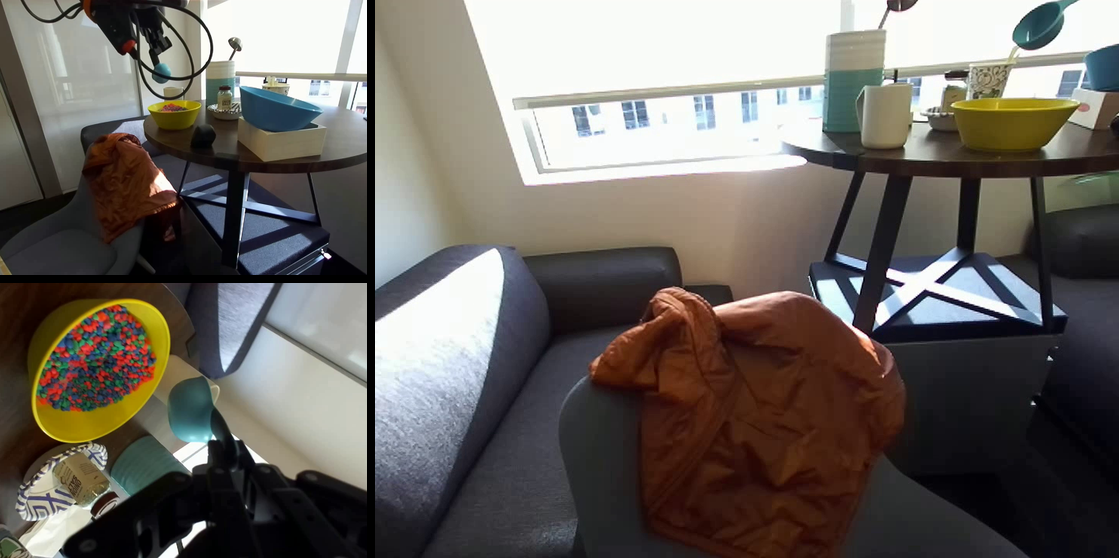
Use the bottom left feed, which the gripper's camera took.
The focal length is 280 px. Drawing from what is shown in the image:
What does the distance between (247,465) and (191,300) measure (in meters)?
1.661

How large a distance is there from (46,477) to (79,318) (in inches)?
11.87

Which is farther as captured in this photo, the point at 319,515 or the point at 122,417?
the point at 122,417

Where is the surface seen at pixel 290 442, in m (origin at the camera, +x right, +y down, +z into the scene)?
(0.726, 0.151, 1.932)

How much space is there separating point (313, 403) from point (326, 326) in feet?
1.485

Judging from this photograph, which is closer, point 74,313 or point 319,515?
point 319,515

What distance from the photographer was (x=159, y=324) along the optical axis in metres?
0.318

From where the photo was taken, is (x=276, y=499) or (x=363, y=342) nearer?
(x=276, y=499)

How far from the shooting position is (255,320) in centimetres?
169.6

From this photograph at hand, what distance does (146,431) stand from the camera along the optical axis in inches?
24.67

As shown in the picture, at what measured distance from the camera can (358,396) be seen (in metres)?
1.580

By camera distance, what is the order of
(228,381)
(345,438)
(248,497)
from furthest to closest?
1. (228,381)
2. (345,438)
3. (248,497)

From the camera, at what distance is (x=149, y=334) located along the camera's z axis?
342 millimetres

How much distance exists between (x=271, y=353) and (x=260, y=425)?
49.5cm

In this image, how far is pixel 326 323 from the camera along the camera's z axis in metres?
1.601

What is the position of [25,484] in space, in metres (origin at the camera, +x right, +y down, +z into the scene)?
(-0.212, 0.085, 0.370)

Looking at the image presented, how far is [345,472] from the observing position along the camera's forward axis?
173.9 cm

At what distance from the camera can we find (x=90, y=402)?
36.5cm

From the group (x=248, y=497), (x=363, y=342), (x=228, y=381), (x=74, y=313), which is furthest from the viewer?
(x=228, y=381)

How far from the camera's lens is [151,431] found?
2.142 feet

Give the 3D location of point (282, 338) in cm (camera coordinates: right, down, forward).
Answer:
(61.8, -51.0, 176.3)

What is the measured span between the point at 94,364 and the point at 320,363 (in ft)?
5.327

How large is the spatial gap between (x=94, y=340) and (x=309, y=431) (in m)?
1.775
